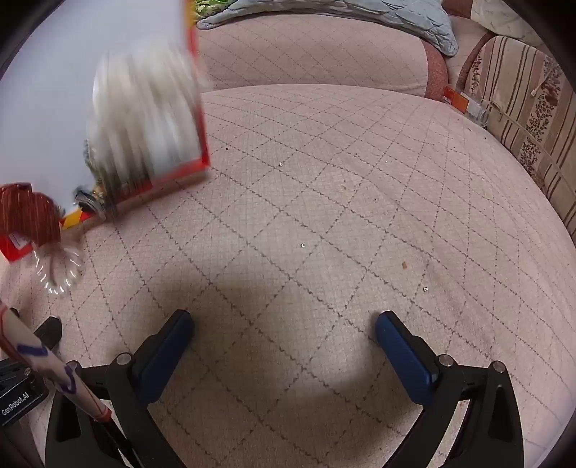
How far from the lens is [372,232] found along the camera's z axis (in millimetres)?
139

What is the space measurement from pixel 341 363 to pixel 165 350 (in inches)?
3.14

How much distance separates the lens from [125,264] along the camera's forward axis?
0.421 feet

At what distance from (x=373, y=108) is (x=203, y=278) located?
330mm

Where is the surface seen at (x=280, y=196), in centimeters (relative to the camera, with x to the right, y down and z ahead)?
(-0.3, -3.8, 16.0)

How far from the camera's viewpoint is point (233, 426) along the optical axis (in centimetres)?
7.6

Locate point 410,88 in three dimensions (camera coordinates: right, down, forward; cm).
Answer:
(31.0, -39.3, 36.9)

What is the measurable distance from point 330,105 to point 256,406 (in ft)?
1.126

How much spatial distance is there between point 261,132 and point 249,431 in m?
0.254

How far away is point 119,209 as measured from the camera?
160 millimetres

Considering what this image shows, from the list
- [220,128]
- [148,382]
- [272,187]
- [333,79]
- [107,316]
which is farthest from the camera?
[333,79]

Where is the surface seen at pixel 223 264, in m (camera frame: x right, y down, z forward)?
(-0.036, 0.009, 0.129)

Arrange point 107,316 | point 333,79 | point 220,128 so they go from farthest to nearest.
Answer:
1. point 333,79
2. point 220,128
3. point 107,316

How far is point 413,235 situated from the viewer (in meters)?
0.136

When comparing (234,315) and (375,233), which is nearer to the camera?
(234,315)

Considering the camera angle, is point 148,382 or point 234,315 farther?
point 234,315

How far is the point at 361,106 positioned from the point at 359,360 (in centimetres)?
33.0

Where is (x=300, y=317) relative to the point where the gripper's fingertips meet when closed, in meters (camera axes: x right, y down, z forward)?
(0.007, -0.001, -0.020)

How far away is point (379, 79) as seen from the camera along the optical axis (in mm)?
366

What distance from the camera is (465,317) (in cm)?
10.0

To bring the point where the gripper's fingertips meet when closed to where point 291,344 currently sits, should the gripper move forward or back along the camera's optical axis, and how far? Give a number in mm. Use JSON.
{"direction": "back", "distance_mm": 28}

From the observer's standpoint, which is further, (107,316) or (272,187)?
(272,187)

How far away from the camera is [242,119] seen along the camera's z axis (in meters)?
0.239

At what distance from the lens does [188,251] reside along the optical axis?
5.28 inches

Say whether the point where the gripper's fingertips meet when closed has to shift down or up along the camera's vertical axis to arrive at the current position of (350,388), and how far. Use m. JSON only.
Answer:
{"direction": "down", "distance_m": 0.030}

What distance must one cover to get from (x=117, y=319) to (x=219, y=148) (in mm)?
180

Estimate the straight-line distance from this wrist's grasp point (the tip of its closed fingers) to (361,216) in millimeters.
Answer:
81
